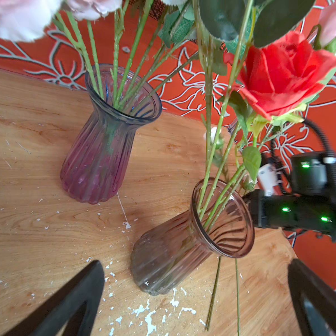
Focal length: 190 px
In the image from the wrist camera, what shift lines the gripper up on the red rose @ (282, 73)? Report lengths in cm. Say it as you would aloud.
right by six centimetres / up by eight centimetres

How far away from the viewer does the red rose @ (282, 73) sit? Report lengths in cm. Say it as you would aloud.
twelve centimetres

How distant is the brown vase @ (183, 247) from the gripper fingertips? Report lengths in cm. Say it as you would aloud.
seventeen centimetres

